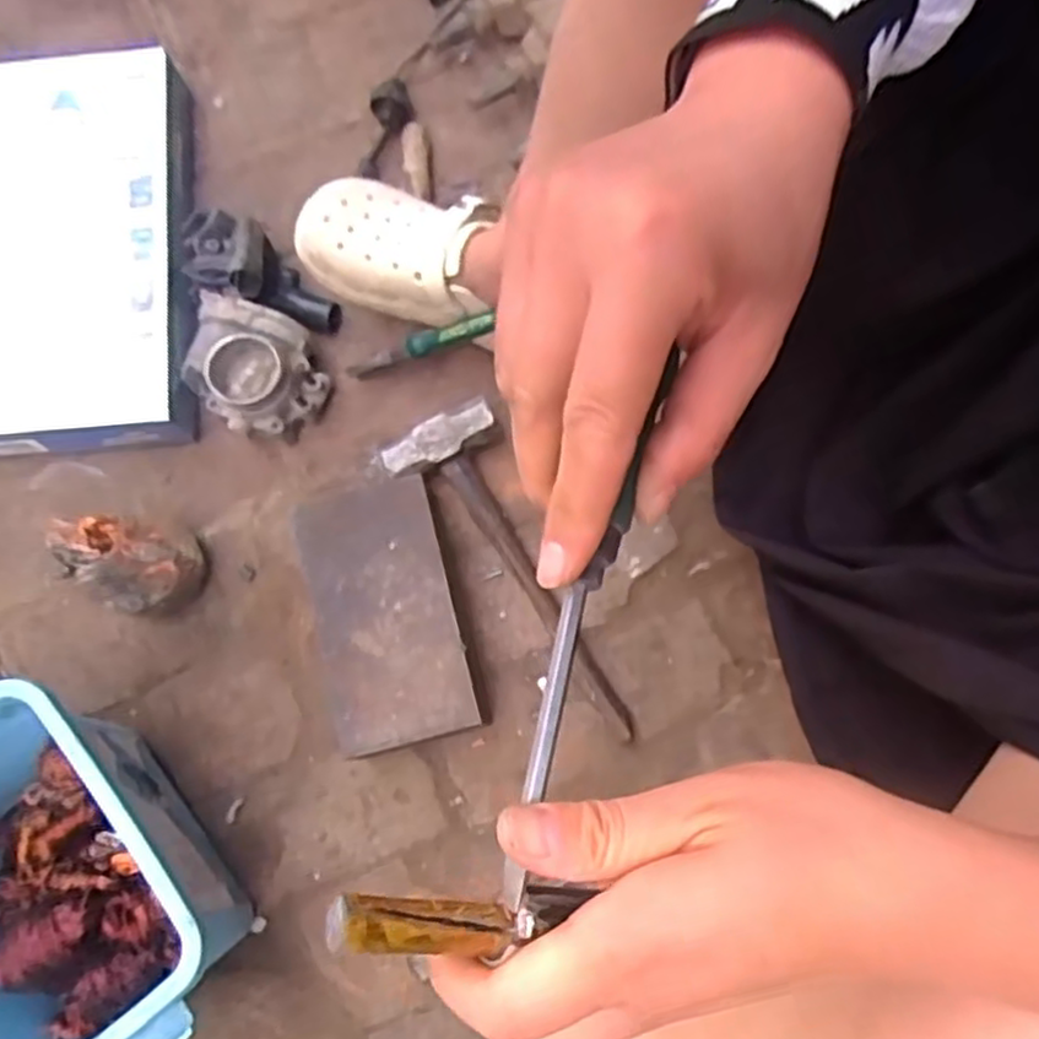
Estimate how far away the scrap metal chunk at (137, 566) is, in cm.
70.2
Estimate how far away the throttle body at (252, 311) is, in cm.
75.6
